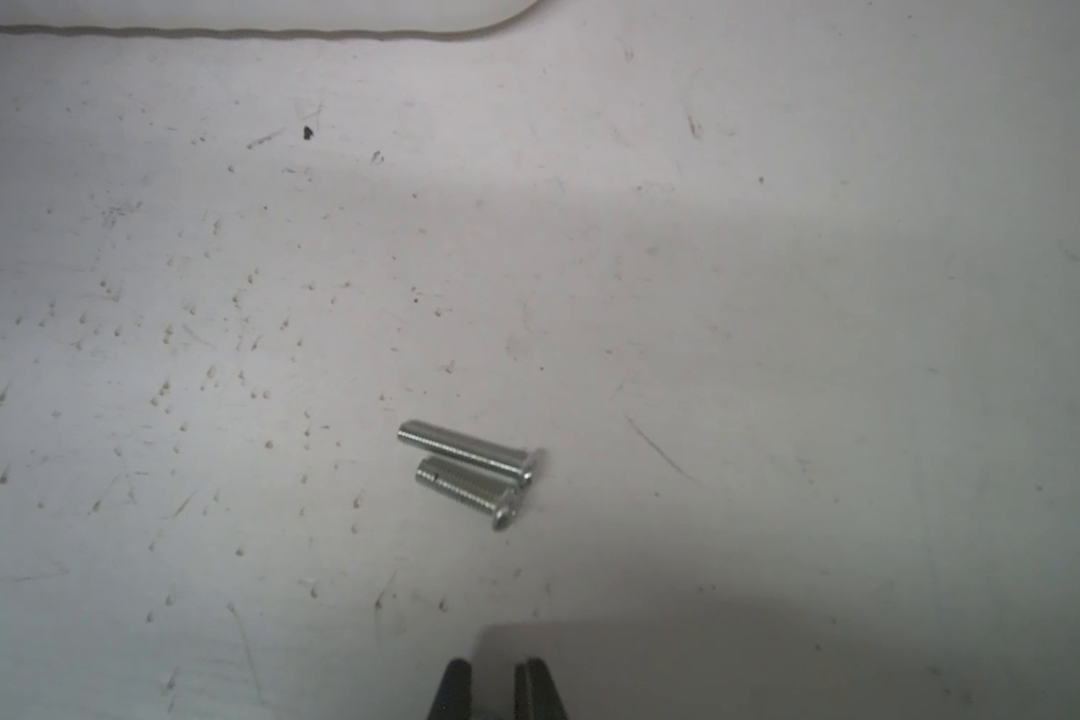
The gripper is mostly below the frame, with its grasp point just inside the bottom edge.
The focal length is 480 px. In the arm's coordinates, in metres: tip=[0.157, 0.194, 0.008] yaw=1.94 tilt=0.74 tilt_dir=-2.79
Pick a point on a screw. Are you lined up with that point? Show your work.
Screw: at (463, 483)
Spot straight below the gripper: (493, 678)
Gap right in the image ≈ -0.006 m
Gap up in the image ≈ 0.037 m
Image right, in the arm's axes = (cos(yaw), sin(yaw)) = (cos(1.94), sin(1.94)) = (-0.361, 0.933)
Image up, in the arm's axes = (-sin(yaw), cos(yaw)) = (-0.933, -0.361)
Move = gap right · image right + gap up · image up = -0.006 · (-0.361, 0.933) + 0.037 · (-0.933, -0.361) = (-0.032, -0.019) m
New position = tip + move = (0.157, 0.194) + (-0.032, -0.019) = (0.125, 0.175) m
Length of the move = √((-0.032)² + (-0.019)²) = 0.037 m
Lined up (within 0.02 m)? 0.037 ≥ 0.02, so no
